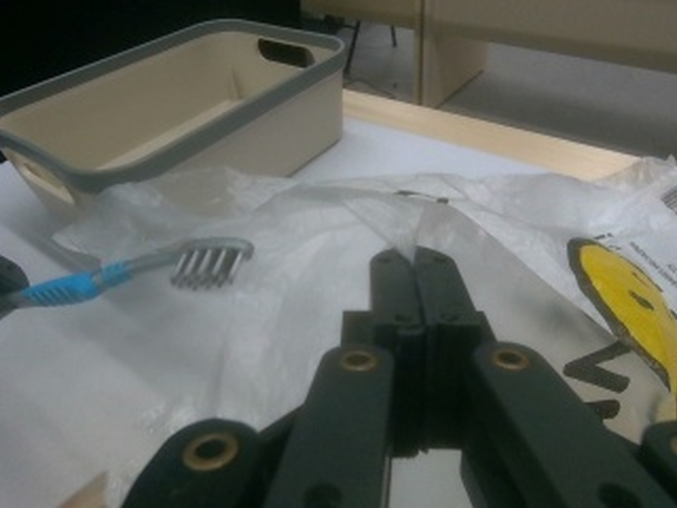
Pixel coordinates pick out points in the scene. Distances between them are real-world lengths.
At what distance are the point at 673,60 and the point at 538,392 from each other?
65.00 inches

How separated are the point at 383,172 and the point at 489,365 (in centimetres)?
36.7

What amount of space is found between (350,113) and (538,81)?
1.913m

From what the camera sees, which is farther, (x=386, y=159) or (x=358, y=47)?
(x=358, y=47)

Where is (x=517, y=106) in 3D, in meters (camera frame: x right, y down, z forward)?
(0.770, -0.632, 1.927)

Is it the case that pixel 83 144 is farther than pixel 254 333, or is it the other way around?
pixel 83 144

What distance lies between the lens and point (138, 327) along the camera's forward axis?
1.035ft

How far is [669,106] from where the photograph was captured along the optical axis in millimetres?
1836

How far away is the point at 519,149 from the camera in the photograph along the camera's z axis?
1.493 ft

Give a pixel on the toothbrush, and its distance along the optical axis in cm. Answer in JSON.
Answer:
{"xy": [132, 271], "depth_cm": 19.2}

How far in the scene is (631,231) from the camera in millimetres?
266

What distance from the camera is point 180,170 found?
1.057ft

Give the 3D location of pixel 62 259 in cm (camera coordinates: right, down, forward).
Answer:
(-21.5, 0.4, 37.2)

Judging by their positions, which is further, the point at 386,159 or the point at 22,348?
the point at 386,159

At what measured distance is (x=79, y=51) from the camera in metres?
0.923

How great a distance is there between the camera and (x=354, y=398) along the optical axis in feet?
0.200

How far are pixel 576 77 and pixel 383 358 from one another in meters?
2.461

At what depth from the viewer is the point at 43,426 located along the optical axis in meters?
0.268
